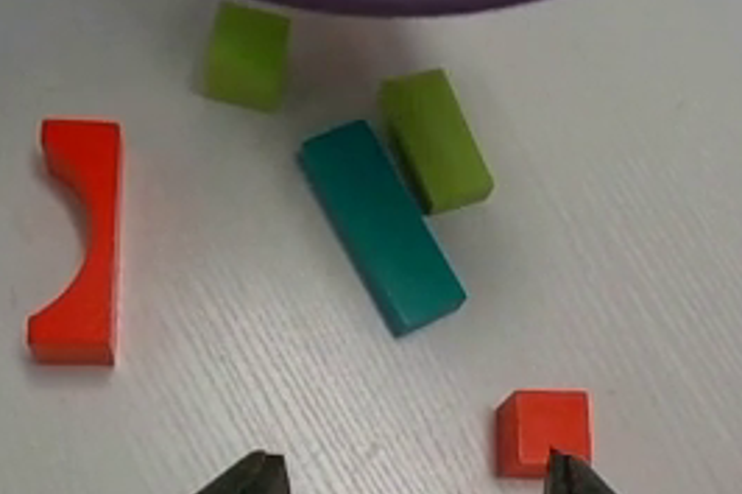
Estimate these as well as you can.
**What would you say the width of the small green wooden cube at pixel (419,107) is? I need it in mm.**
28mm

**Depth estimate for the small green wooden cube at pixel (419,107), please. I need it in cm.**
39.3cm

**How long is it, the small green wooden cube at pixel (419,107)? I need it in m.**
0.052m

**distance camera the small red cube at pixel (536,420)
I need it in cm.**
35.6cm

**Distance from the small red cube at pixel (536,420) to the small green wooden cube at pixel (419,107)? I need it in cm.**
12.3cm

